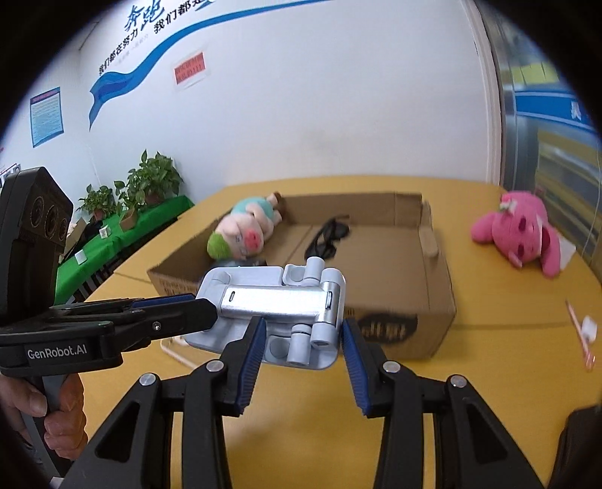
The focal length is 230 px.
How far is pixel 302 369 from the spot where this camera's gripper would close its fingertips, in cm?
15.0

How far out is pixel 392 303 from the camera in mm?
305

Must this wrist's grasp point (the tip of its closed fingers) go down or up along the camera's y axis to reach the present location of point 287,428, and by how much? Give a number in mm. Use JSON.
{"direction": "down", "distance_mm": 134}

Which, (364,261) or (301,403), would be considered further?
(364,261)

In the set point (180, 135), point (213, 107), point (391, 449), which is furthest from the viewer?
point (180, 135)

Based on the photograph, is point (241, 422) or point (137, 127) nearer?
point (241, 422)

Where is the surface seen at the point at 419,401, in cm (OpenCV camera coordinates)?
(3.5, 4.3, 5.5)

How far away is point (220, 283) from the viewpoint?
0.491 ft

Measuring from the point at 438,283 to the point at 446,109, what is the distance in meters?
0.808

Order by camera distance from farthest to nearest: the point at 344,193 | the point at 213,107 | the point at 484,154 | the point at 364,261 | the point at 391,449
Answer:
the point at 213,107 → the point at 484,154 → the point at 344,193 → the point at 364,261 → the point at 391,449

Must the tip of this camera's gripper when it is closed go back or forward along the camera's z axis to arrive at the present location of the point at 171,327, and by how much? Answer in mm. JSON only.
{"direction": "back", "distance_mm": 25}

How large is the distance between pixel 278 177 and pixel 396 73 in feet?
2.325

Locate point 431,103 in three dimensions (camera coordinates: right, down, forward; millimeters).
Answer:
(489, -598, 635)

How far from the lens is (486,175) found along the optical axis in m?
0.705

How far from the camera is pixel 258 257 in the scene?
45.9 cm

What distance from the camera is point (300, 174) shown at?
3.276 feet

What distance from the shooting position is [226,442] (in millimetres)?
178

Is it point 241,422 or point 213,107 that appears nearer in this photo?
point 241,422

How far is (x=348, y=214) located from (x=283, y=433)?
0.438 metres

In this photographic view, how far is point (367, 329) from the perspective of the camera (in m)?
0.216

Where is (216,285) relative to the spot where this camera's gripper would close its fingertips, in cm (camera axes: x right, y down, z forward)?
(-6.0, -1.9, 2.0)

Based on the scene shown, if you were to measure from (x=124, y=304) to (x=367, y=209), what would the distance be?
47.1 cm

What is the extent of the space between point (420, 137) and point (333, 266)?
0.724m

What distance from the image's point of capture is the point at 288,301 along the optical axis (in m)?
0.123

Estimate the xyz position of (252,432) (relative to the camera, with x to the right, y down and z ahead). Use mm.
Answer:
(-53, 180, 188)

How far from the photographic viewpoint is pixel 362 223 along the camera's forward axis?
503 millimetres

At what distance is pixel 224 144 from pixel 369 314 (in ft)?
3.638
